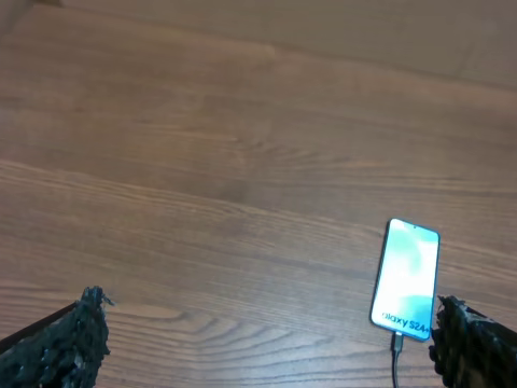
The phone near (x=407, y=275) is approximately 7.8 centimeters in width.
